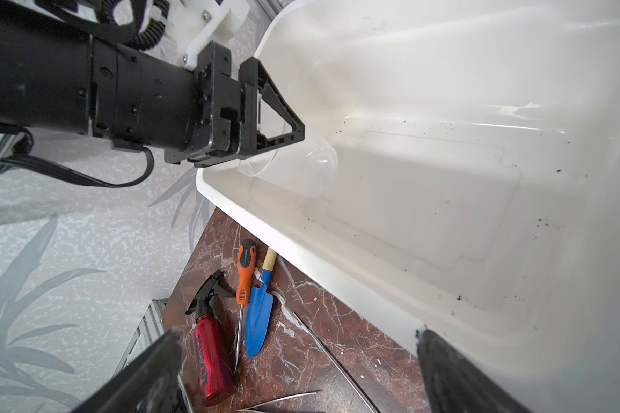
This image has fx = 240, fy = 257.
Would an arrow drawn from the gripper pointing toward the orange screwdriver at (248, 246) aim to the left or right?

left

Mirror this picture across its vertical midline: is the white bin at (471, 227) now left or right of centre?

left

